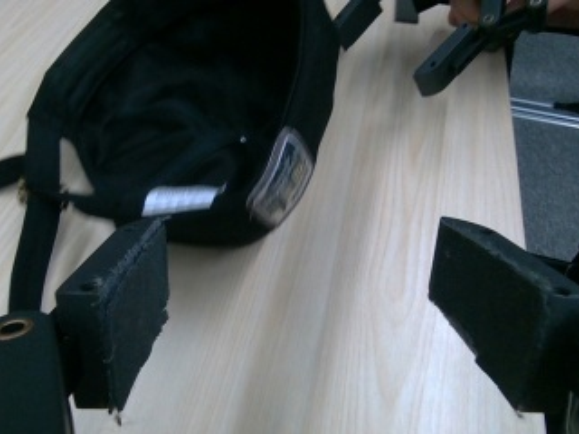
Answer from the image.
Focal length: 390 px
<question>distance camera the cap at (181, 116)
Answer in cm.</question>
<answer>roughly 25.6 cm</answer>
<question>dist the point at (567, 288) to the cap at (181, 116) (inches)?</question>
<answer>roughly 9.2 in</answer>
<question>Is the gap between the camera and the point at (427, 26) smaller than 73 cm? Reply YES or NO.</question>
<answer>YES</answer>
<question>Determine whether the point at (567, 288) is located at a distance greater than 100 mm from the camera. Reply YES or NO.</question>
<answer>NO</answer>
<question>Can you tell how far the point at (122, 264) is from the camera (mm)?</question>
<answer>roughly 74 mm</answer>
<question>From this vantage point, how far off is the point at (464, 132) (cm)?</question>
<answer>roughly 28.6 cm</answer>
